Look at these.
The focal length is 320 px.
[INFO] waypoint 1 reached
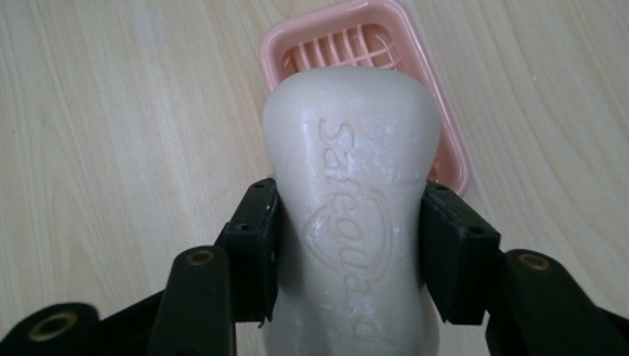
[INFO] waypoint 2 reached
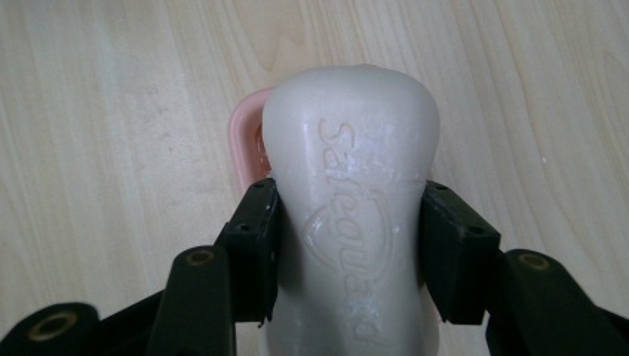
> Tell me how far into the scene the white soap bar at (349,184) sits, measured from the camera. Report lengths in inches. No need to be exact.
3 inches
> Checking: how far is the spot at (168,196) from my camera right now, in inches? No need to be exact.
7 inches
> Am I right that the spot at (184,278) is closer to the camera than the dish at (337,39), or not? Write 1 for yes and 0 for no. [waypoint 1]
1
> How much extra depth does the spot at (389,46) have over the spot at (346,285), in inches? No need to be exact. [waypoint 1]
4 inches
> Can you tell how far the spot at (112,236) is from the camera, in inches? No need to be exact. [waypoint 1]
8 inches
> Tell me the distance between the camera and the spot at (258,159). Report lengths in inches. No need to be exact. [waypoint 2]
6 inches
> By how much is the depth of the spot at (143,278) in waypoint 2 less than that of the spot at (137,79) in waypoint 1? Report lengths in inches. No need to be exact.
1 inch
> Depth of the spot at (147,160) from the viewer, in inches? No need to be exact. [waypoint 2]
7 inches
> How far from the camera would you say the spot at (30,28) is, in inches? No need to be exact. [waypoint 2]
7 inches
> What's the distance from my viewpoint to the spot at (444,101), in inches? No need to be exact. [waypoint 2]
7 inches
